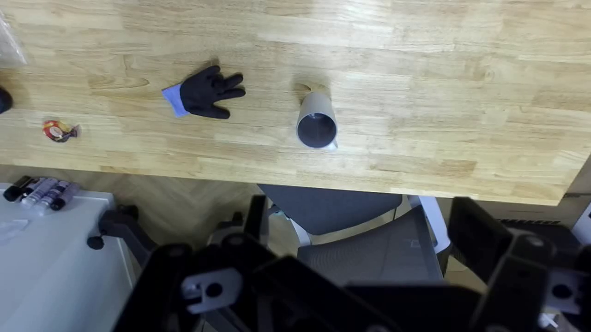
What's the depth to the mug at (x=318, y=122)? Tell me briefly.
About 786 mm.
Going by depth from the camera, is the spot at pixel (x=375, y=213) the nearer one relative to the spot at pixel (x=124, y=185)? Return a boolean.
true
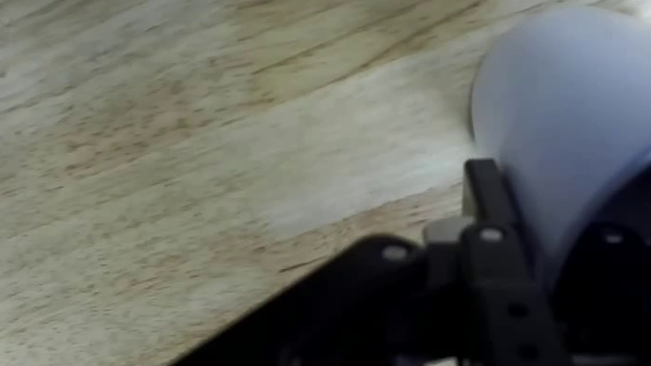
What's the depth to the mug at (x=584, y=77)? Tell me briefly.
About 149 mm.
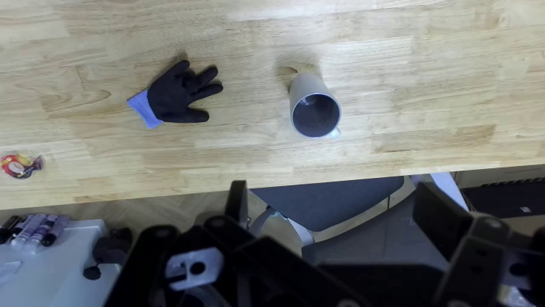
What's the depth to the spot at pixel (x=485, y=13)? Tell me briefly.
About 566 mm.
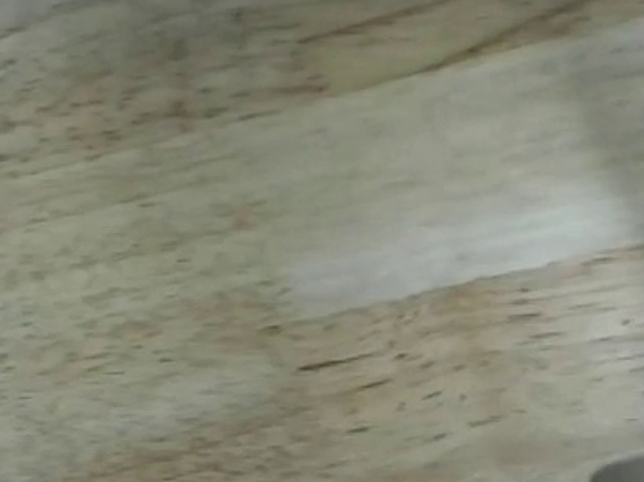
What's the depth to the spot at pixel (x=261, y=403)? Tell me briefly.
About 309 mm.
